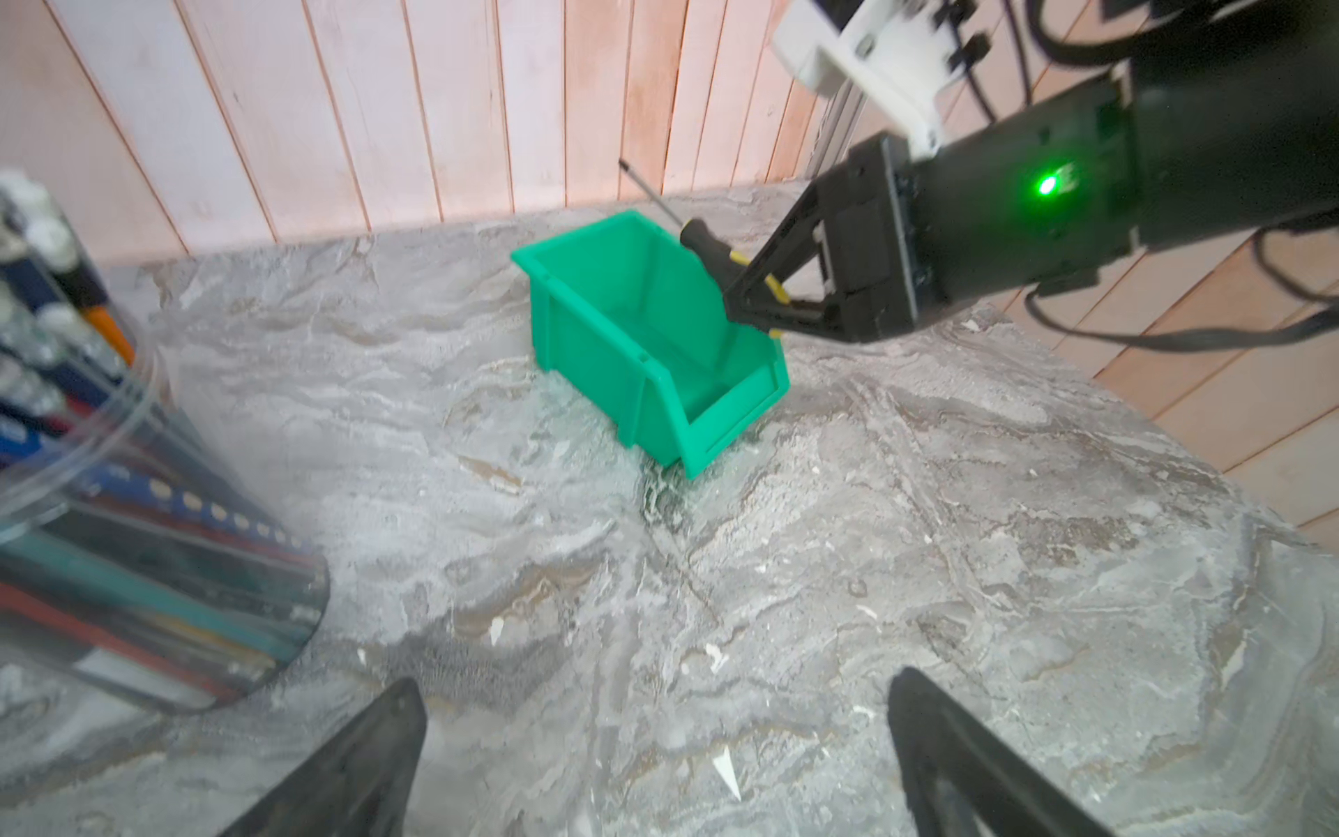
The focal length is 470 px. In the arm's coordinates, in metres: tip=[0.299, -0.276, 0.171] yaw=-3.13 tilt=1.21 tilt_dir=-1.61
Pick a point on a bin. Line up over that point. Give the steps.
Bin: pixel (602, 340)
Where the gripper would land: (602, 805)
Error right in the picture ≈ -0.021 m
Error up in the picture ≈ 0.213 m
Picture right, in the arm's axes = (cos(yaw), sin(yaw)) = (cos(-3.13), sin(-3.13)) = (-1.000, -0.012)
Picture up, in the arm's axes = (-sin(yaw), cos(yaw)) = (0.012, -1.000)
Move = error right × picture right + error up × picture up = -0.021 × (-1.000, -0.012) + 0.213 × (0.012, -1.000) = (0.024, -0.213) m
Goal = tip + move = (0.299, -0.276) + (0.024, -0.213) = (0.323, -0.489) m
Length of the move = √(0.024² + (-0.213)²) = 0.214 m
Lined up before moving (within 0.02 m)? 0.214 ≥ 0.02, so no
